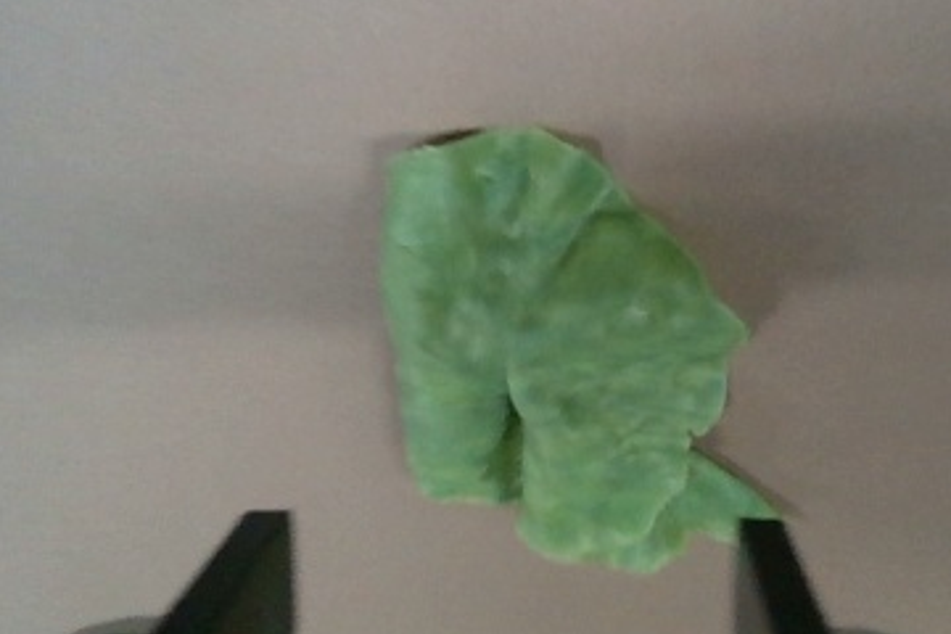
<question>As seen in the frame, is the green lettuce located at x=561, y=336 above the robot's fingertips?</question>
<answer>Yes.</answer>
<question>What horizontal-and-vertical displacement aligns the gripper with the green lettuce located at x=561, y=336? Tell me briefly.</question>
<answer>About 0.2 inches to the right and 1.0 inches up.</answer>
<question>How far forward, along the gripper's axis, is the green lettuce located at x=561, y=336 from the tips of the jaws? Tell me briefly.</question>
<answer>Roughly 2.9 inches ahead of the tips.</answer>
